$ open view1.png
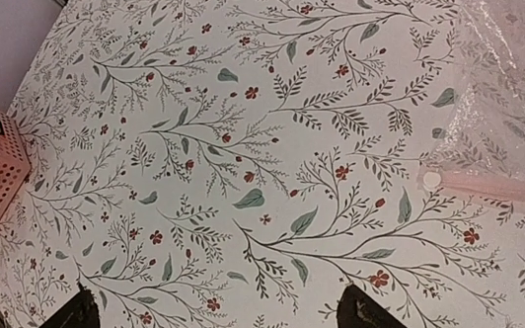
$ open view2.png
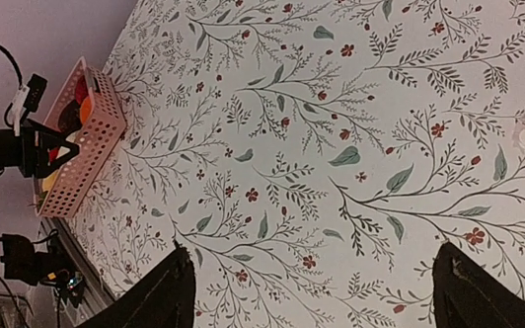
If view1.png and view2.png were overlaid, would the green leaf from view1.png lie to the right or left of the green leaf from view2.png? left
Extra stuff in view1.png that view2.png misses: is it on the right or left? right
